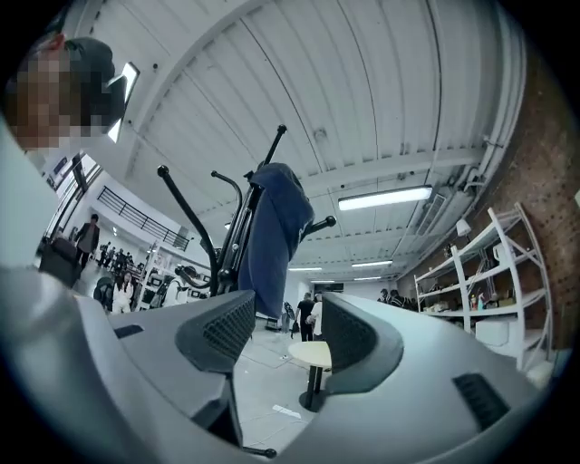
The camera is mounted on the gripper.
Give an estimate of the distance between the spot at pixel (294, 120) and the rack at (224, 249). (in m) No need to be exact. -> Roughly 1.5 metres.
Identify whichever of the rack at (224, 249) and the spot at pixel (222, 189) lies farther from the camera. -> The spot at pixel (222, 189).
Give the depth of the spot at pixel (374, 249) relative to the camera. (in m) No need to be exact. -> Roughly 3.6 metres.
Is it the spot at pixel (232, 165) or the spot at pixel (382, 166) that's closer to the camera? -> The spot at pixel (382, 166).
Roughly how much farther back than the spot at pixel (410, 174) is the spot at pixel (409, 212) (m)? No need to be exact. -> Roughly 0.6 metres.
